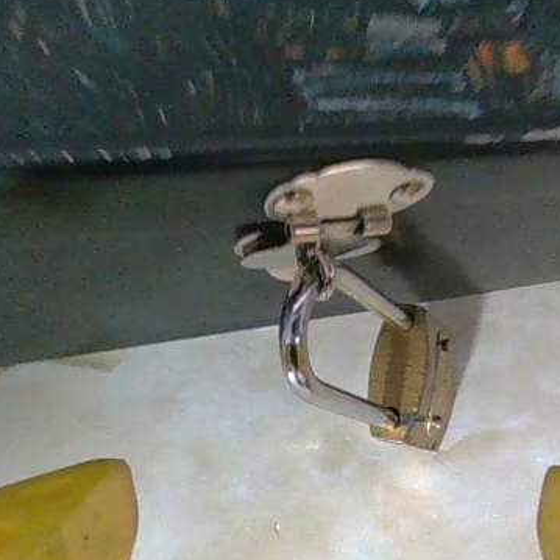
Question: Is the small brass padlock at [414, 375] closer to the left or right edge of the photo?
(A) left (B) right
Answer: (B) right

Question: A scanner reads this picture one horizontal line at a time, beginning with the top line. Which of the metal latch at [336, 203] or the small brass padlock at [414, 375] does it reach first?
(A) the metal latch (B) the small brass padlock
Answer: (A) the metal latch

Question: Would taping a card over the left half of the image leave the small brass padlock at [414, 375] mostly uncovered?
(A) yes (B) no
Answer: (A) yes

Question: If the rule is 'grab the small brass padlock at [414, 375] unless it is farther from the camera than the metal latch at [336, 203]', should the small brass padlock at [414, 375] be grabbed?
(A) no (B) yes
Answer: (A) no

